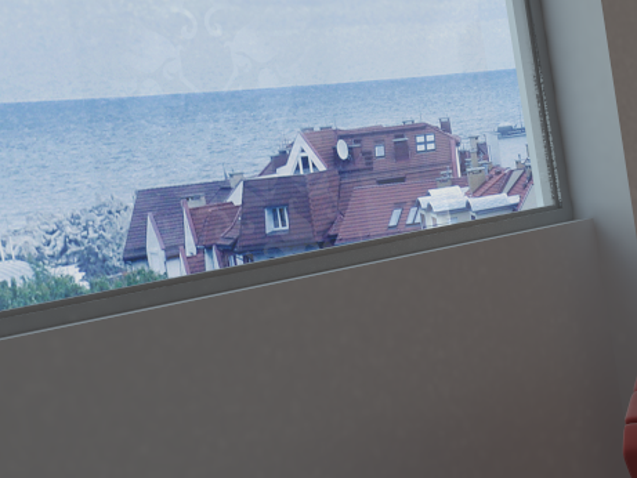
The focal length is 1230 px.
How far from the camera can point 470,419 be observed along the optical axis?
4.17 meters

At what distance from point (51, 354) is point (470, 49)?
193cm

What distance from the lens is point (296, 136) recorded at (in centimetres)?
402

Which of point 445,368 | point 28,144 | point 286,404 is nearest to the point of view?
point 28,144

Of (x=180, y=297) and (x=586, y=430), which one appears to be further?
(x=586, y=430)

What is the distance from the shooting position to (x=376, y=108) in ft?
13.8

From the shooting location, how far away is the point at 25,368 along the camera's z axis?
3.37 meters

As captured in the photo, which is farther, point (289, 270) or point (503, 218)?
point (503, 218)

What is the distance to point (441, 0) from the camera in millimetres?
4377

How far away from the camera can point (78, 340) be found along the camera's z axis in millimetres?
3453

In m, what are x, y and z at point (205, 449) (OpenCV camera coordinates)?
(-0.34, 0.63, 3.64)

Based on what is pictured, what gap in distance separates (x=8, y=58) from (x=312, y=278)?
1.12 meters

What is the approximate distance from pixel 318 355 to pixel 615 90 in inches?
57.9

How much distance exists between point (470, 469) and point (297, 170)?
3.86ft

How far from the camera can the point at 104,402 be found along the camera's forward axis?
3.48 meters

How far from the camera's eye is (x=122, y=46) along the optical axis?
3721 millimetres

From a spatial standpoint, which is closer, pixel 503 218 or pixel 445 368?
pixel 445 368

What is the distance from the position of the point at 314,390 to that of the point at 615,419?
133 centimetres

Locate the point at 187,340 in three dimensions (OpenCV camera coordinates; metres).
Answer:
(-0.39, 0.30, 3.63)

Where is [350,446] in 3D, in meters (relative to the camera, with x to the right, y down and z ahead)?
(0.10, 0.67, 3.91)

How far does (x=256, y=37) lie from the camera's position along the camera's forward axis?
13.0 feet

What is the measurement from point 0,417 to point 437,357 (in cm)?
149

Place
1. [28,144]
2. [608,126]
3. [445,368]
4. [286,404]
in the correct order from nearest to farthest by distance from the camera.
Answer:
1. [28,144]
2. [286,404]
3. [445,368]
4. [608,126]
